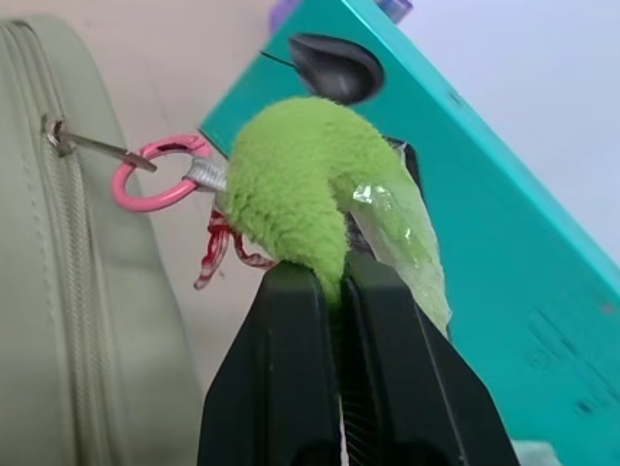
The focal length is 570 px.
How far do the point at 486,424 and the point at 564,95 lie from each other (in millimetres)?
627

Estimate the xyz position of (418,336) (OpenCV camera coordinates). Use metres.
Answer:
(0.013, 0.013, 0.073)

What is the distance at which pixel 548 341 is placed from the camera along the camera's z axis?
0.451 meters

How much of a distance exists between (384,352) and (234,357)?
19 mm

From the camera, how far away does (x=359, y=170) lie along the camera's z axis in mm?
110

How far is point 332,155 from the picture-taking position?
105 millimetres

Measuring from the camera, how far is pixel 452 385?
2.72 inches

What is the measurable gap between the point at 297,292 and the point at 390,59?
12.87 inches

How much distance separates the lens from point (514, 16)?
0.645m

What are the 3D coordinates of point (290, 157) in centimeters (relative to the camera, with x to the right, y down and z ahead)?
(-0.3, -1.3, 9.7)

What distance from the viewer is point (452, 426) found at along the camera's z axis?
64 millimetres

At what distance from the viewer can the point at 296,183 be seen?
0.094 m

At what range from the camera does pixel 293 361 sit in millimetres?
67

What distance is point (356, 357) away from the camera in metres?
0.074

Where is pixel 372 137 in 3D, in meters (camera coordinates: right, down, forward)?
(0.013, -0.020, 0.117)
